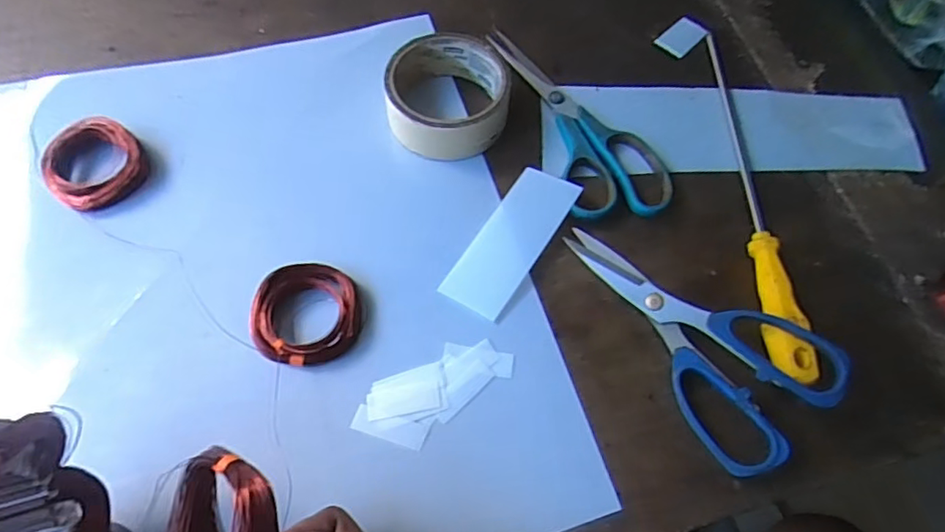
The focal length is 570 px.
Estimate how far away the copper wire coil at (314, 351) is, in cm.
35.1
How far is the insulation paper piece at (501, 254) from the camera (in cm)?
38.4
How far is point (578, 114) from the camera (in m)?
0.42
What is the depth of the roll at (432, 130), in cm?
41.7
